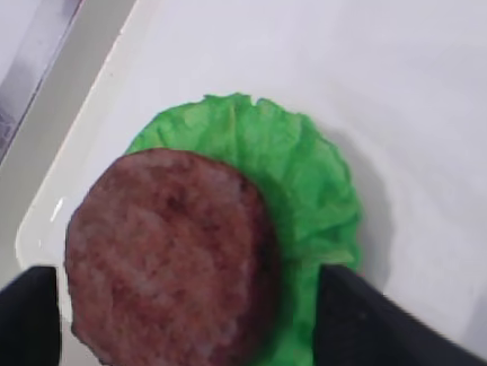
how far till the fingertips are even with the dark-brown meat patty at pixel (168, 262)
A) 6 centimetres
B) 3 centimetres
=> A) 6 centimetres
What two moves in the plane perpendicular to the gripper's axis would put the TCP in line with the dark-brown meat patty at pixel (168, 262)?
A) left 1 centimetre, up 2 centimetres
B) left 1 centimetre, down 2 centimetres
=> B) left 1 centimetre, down 2 centimetres
